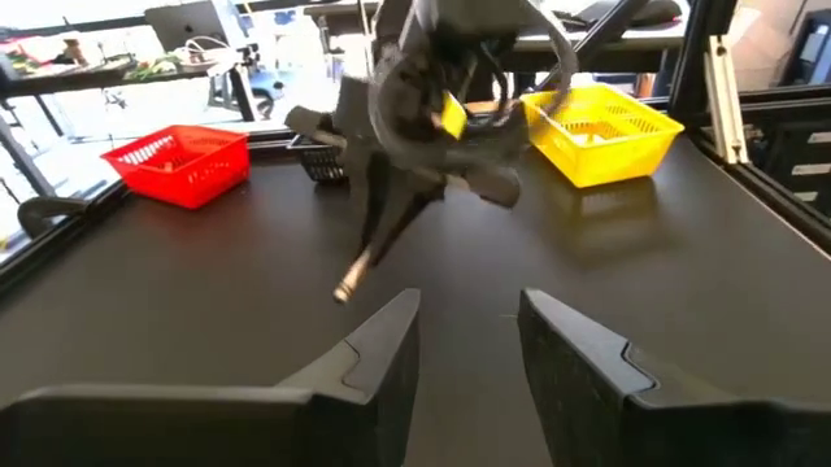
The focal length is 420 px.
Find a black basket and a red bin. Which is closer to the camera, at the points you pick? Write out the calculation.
Black basket: at (316, 155), depth ~ 48.2 cm
Red bin: at (165, 157), depth ~ 58.5 cm
Compare the depths: 48.2 < 58.5
Closer to the camera: black basket
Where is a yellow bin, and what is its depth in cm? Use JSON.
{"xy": [601, 156], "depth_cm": 40.7}
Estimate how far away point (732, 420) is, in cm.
3.8
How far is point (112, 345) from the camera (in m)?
0.321
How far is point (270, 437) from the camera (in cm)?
3.6
